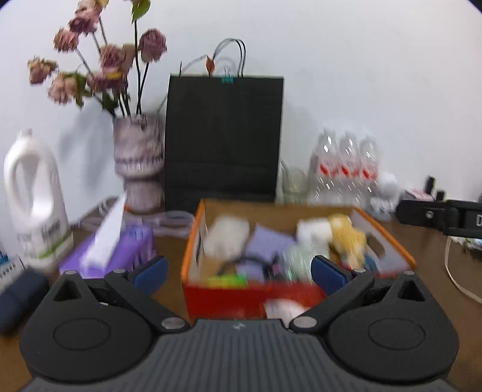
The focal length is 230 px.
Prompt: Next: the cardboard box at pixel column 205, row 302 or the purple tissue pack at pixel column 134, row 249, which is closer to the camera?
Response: the cardboard box

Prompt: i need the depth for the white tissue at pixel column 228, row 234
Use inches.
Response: 15.3 inches

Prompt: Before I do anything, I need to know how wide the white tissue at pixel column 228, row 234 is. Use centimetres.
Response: 6.8 centimetres

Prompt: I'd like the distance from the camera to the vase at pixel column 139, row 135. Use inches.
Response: 18.0 inches

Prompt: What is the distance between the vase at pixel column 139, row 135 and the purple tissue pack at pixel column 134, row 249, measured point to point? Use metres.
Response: 0.294 metres

